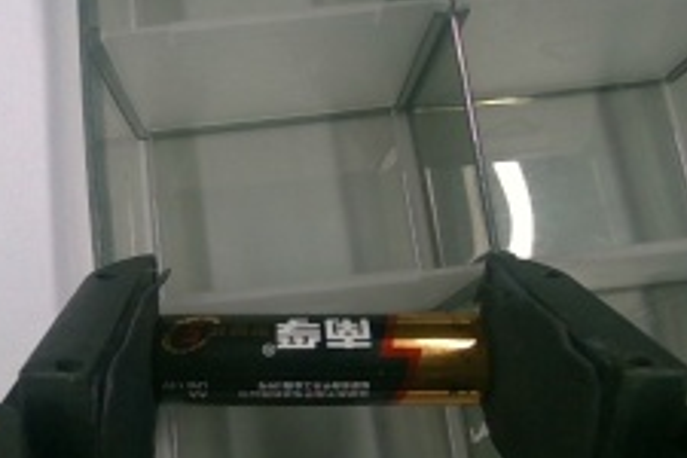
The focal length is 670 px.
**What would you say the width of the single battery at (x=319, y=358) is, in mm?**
approximately 11 mm

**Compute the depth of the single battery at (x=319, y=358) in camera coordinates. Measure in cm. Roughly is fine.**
approximately 8 cm

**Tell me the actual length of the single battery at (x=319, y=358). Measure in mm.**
approximately 42 mm

